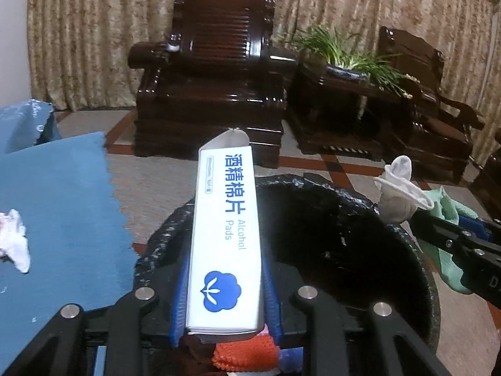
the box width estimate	3.0 cm
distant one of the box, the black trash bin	the black trash bin
